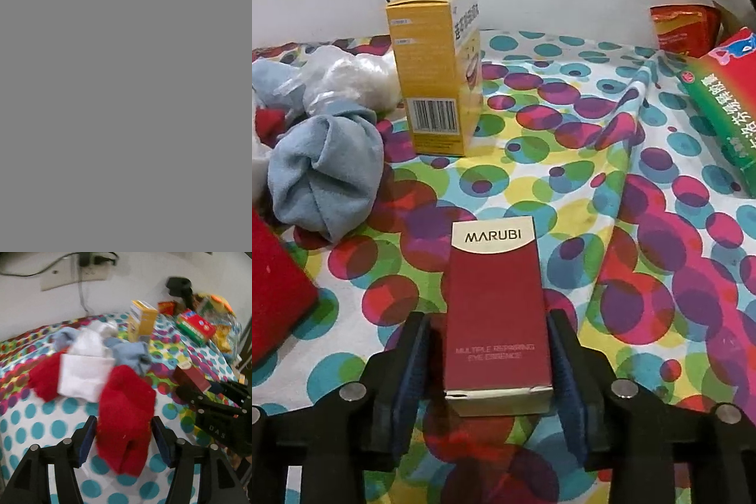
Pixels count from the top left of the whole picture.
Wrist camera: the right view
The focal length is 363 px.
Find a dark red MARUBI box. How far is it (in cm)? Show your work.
Location: (497, 308)
Endpoints: (445, 320), (545, 313)
Size in pixels = sqrt((545 - 445)^2 + (320 - 313)^2) = 100 px
Actual size: about 2.8 cm
Distance = focal length * actual size / size in pixels = 363 * 2.8 / 100 = 10.2 cm
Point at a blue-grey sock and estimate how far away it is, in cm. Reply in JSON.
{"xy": [326, 172], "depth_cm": 13.3}
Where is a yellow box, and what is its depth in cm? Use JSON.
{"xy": [438, 67], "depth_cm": 15.2}
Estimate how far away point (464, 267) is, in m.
0.112
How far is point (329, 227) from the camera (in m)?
0.145
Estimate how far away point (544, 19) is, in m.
0.295
